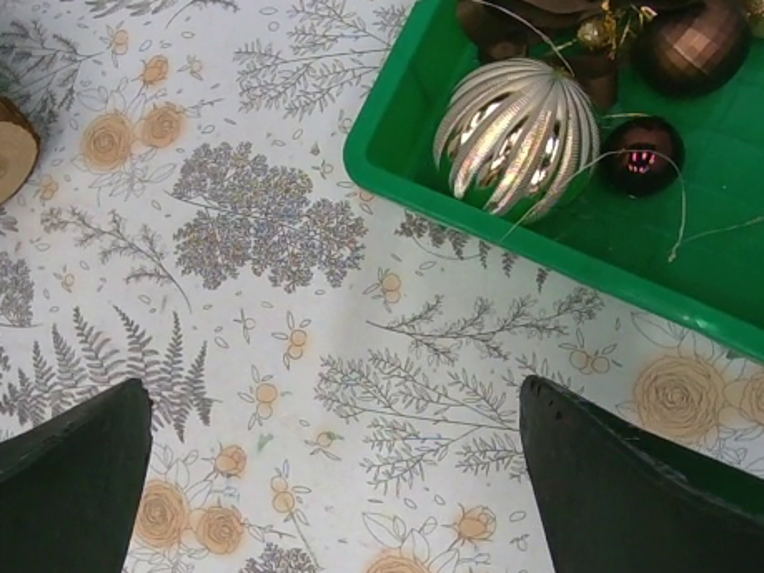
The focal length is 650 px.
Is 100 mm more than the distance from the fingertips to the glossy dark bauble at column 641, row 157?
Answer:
No.
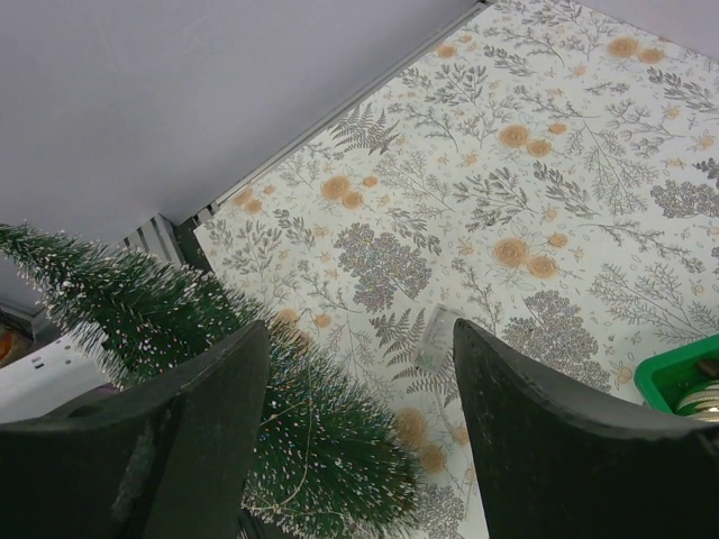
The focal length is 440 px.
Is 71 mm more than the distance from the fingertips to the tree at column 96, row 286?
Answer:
No.
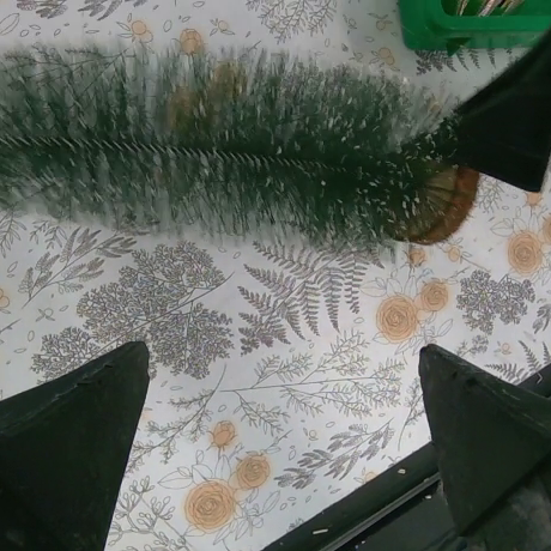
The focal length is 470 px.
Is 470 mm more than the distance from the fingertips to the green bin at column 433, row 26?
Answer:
Yes.
